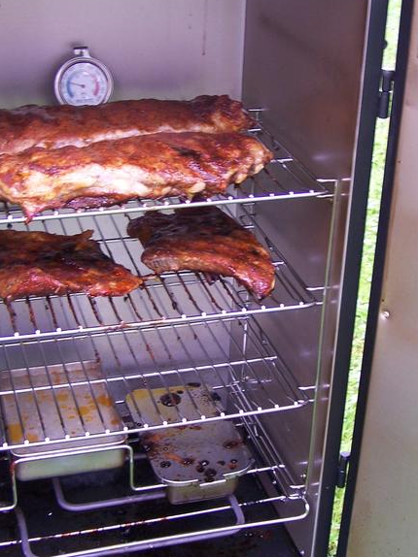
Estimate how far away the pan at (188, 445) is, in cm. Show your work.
Edges: (170, 386), (216, 498)
True size ≈ 15.0 cm
Size in the image = √((216 - 170)² + (498 - 386)²) = 121 px
Focal length ≈ 960 px
Depth = focal length · true size / size in the image = 960 · 15.0 / 121 = 119.0 cm
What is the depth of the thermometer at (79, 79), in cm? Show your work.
Edges: (82, 45), (82, 105)
True size ≈ 6.7 cm
Size in the image = 105 - 45 = 60 px
Depth = focal length · true size / size in the image = 960 · 6.7 / 60 = 107.2 cm
